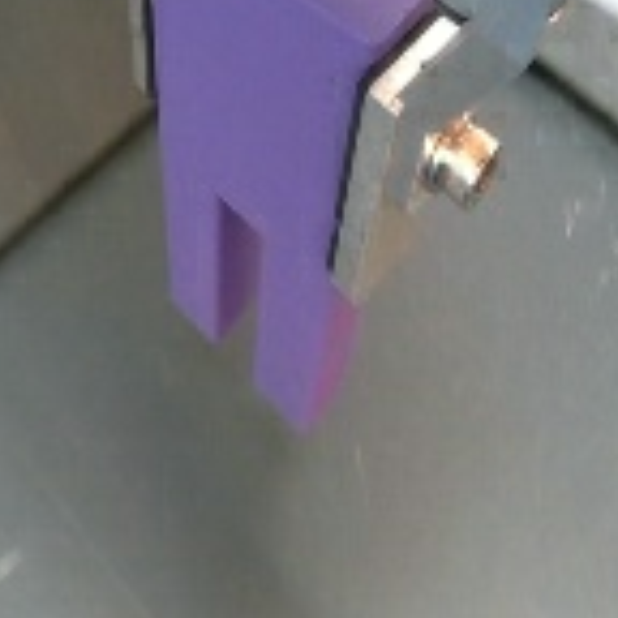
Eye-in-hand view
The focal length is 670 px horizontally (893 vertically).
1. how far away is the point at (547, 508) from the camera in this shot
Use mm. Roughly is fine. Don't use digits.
Two hundred thirty-seven millimetres.
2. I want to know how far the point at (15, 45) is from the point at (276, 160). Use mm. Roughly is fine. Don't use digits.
One hundred thirty-three millimetres.
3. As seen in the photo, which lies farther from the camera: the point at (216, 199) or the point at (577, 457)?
The point at (577, 457).
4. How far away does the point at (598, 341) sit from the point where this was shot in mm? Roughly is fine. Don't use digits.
Two hundred seventy millimetres.
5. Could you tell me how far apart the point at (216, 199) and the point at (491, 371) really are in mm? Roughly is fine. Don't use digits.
One hundred twenty-seven millimetres.
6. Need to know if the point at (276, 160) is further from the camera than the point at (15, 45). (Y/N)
N.
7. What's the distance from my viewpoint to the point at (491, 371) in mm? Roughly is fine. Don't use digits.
Two hundred fifty-five millimetres.
